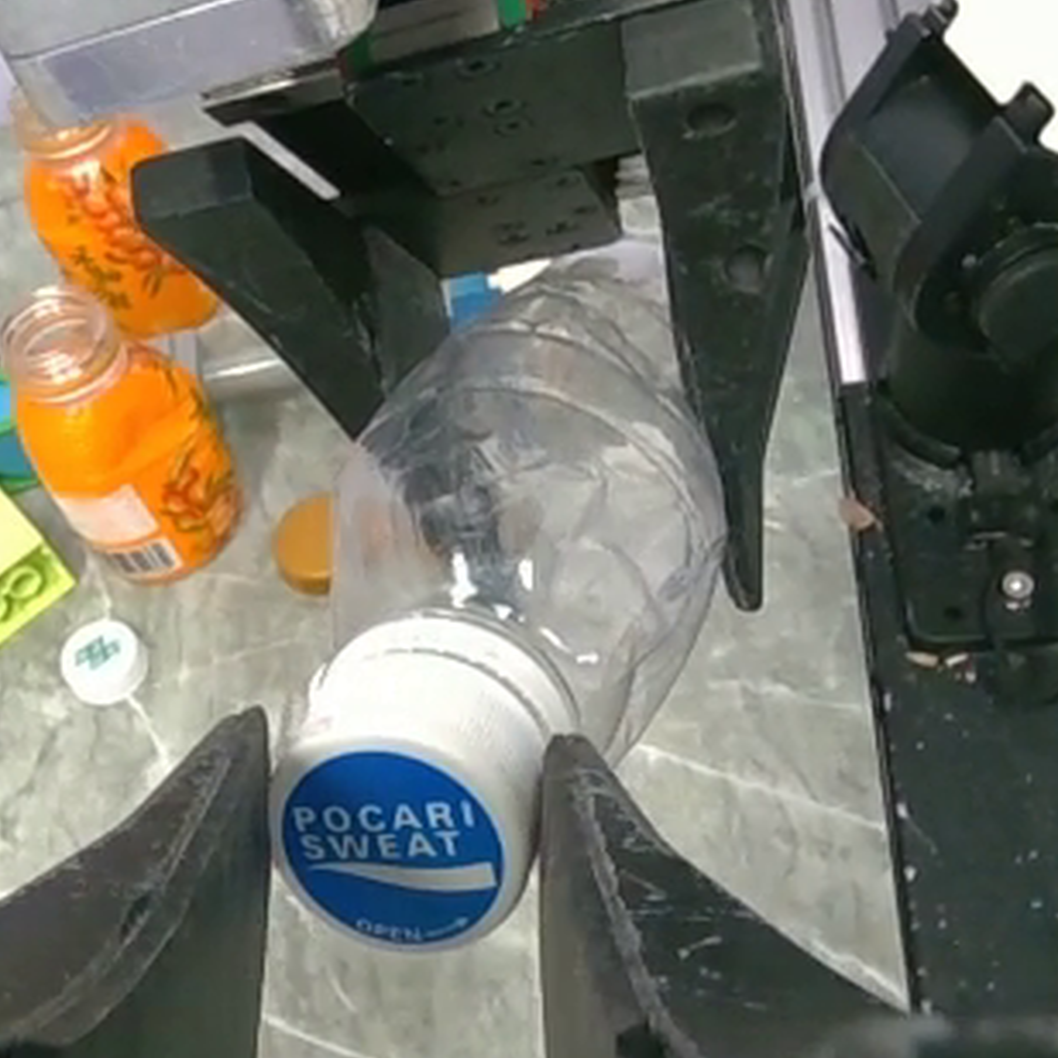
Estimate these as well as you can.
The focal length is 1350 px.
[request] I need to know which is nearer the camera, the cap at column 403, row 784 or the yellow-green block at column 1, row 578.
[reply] the cap
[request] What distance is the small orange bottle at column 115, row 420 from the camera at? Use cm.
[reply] 45.8 cm
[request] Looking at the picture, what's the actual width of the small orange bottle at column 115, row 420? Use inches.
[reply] 2.6 in
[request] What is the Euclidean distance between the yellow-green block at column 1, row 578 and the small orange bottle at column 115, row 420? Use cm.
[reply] 9.1 cm
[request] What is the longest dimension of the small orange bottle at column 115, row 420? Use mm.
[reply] 117 mm
